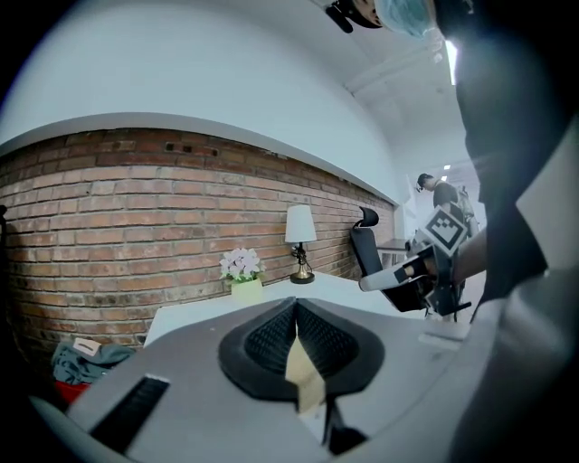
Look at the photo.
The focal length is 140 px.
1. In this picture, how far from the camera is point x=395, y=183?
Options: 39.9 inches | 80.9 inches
80.9 inches
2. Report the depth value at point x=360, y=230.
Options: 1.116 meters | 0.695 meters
1.116 meters
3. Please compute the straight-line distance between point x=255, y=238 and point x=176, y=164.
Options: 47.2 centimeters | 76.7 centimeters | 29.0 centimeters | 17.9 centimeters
47.2 centimeters
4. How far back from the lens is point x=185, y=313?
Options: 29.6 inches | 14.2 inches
14.2 inches
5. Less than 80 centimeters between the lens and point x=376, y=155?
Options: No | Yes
No
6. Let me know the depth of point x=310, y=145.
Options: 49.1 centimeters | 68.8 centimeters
68.8 centimeters
